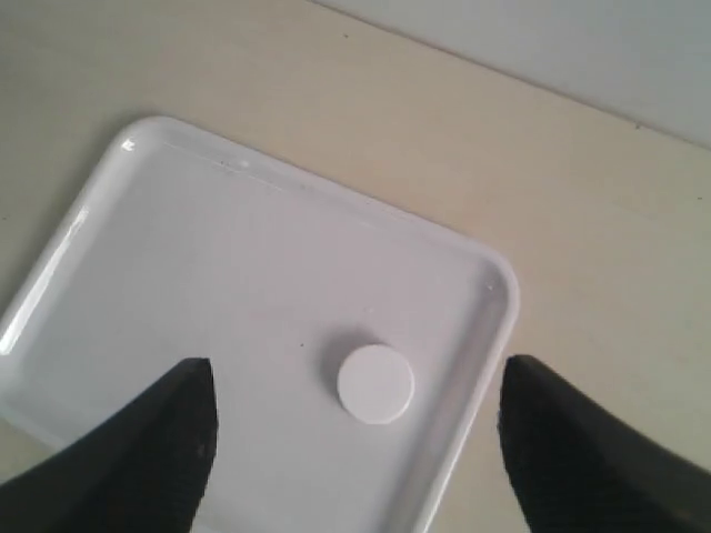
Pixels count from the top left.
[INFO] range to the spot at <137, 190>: 34 centimeters
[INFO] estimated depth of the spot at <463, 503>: 27 centimeters
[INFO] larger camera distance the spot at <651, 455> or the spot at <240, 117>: the spot at <240, 117>
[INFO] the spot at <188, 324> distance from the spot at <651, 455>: 27 centimeters
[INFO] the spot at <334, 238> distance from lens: 31 centimeters
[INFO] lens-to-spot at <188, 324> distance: 31 centimeters
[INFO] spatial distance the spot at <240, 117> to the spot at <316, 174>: 7 centimeters
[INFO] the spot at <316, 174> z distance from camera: 33 centimeters
